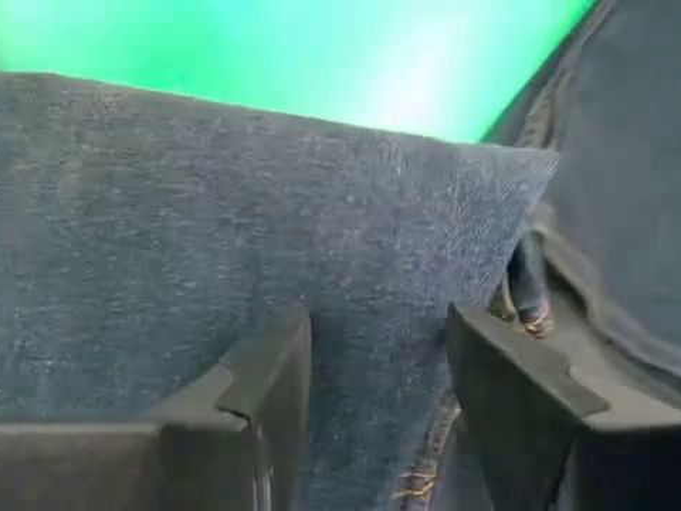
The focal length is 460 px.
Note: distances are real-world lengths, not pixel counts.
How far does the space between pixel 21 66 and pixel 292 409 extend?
256mm

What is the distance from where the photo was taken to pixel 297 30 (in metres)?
0.264

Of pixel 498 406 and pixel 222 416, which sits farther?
pixel 498 406

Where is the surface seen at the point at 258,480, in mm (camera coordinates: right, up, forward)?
(-11, -30, 61)

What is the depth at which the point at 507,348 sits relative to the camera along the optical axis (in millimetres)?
79

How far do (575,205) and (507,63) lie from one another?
0.316 feet

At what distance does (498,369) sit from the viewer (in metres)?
0.079

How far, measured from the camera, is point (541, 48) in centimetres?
28.6

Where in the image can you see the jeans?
(373, 284)

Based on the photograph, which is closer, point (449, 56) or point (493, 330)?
point (493, 330)

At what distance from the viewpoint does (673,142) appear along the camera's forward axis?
0.290 meters

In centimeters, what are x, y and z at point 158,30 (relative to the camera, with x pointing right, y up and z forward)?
(-10.1, 12.4, 24.9)

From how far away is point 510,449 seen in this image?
77 millimetres

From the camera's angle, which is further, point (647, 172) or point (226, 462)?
point (647, 172)

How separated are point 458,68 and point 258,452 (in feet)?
0.887

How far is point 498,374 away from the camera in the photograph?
0.260ft

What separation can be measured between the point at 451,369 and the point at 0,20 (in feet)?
0.936

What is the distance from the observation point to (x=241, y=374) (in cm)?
6.9
